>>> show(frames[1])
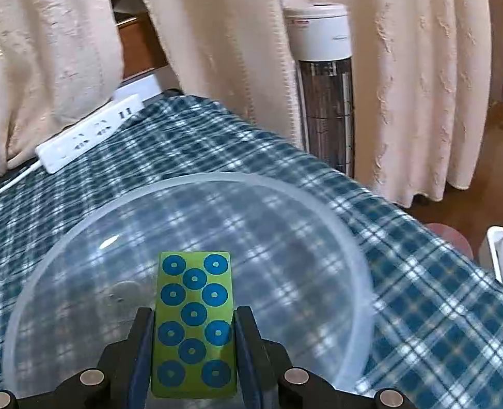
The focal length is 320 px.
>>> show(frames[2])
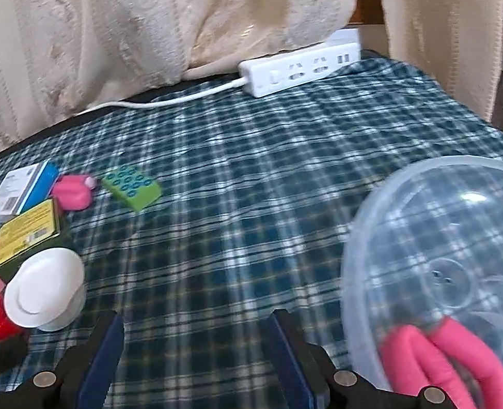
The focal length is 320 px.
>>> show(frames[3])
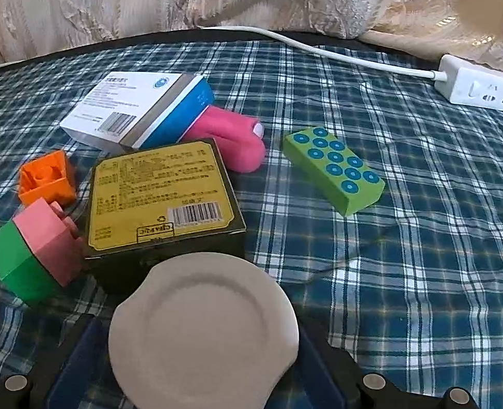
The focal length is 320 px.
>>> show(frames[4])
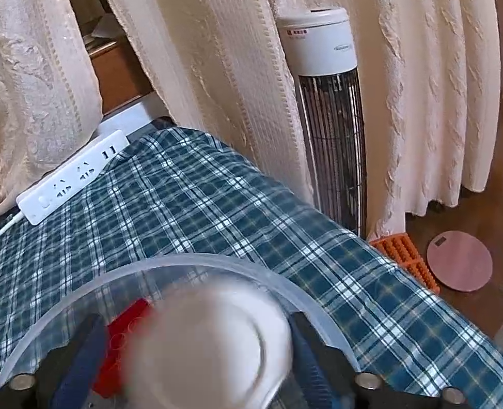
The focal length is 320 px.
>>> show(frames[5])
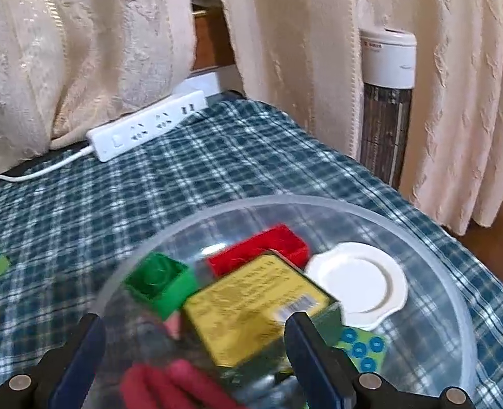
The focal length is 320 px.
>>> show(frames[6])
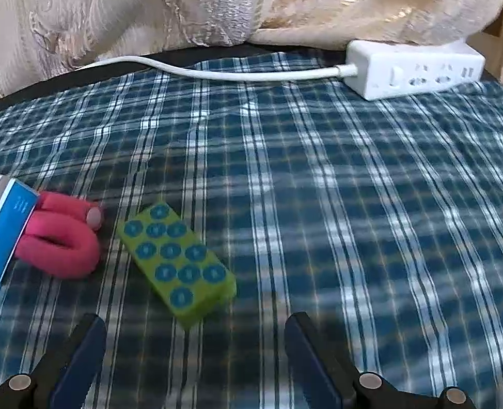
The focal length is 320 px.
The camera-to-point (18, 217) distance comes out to 0.133 m.
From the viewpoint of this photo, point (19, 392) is 0.052 m away.
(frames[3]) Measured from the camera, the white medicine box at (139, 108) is 0.179 m away.
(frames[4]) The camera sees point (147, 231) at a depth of 0.283 m.
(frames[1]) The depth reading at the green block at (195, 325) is 0.109 m.
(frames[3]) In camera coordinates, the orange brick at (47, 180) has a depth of 0.158 m.
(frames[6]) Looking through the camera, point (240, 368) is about 0.116 m away.
